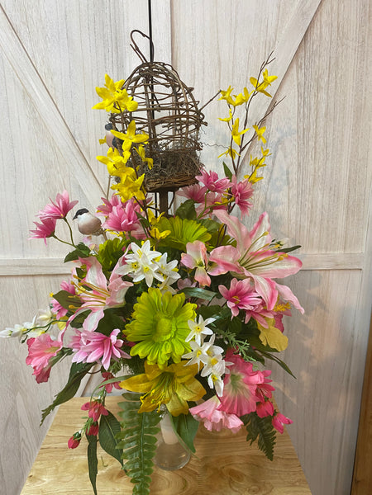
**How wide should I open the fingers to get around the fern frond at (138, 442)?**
0.059 metres

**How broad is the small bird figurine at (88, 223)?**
0.036 metres

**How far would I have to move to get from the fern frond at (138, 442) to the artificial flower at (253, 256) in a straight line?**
0.336 metres

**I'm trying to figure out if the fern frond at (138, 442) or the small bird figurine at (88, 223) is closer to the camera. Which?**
the fern frond

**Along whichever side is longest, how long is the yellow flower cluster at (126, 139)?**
0.177 metres

